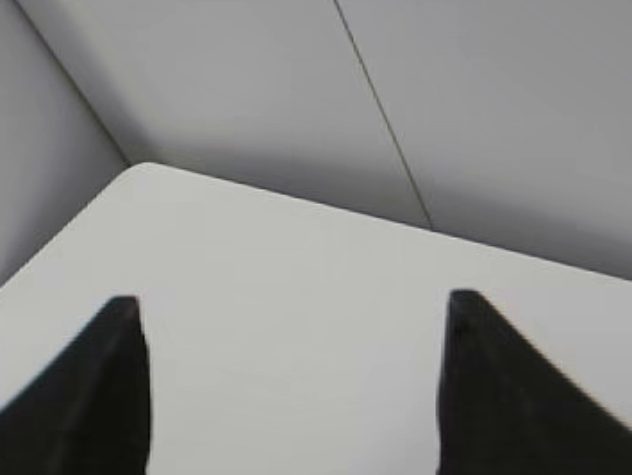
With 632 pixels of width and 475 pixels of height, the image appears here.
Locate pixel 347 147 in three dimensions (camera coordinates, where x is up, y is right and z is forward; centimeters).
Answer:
(7.4, 2.6, 71.9)

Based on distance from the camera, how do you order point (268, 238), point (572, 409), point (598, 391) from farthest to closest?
point (268, 238) → point (598, 391) → point (572, 409)

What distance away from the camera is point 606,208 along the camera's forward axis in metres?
0.575

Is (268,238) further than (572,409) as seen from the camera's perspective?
Yes

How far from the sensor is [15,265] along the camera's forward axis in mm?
861

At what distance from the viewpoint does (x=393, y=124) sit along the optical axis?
2.144 ft

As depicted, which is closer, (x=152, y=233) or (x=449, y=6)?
(x=449, y=6)

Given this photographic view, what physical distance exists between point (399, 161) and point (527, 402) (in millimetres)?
603

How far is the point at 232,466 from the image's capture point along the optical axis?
56.1 cm

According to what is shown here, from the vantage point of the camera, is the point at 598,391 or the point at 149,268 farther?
the point at 149,268

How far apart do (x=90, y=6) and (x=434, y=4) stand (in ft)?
1.289

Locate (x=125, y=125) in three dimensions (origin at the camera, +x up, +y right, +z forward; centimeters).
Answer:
(12.1, -20.6, 93.6)

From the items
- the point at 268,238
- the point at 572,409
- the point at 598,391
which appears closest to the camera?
the point at 572,409

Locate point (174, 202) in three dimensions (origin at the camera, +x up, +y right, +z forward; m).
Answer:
(0.033, -0.134, 0.822)

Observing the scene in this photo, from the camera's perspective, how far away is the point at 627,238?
1.914ft

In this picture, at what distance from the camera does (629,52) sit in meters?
0.475

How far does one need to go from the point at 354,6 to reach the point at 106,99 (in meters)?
0.415

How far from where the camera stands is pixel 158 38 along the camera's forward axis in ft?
2.533

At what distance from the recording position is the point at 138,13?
29.95 inches

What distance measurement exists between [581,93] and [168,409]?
1.137 ft

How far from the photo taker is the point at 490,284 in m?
0.591

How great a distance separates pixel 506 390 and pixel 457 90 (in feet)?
1.667

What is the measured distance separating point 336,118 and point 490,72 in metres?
0.175
